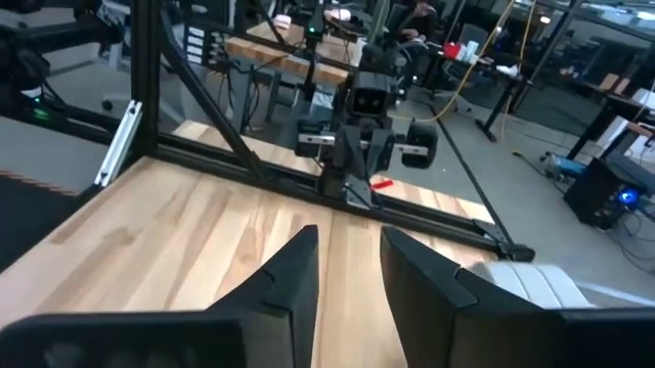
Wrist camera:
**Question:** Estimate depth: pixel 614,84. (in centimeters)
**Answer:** about 330.2 centimeters

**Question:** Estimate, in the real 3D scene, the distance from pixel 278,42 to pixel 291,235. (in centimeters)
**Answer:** about 131.8 centimeters

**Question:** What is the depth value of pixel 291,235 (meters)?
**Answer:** about 0.554 meters

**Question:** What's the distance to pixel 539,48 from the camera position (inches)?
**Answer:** about 160.1 inches

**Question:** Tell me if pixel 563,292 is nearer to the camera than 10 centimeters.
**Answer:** no

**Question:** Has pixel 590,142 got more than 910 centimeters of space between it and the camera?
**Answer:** no

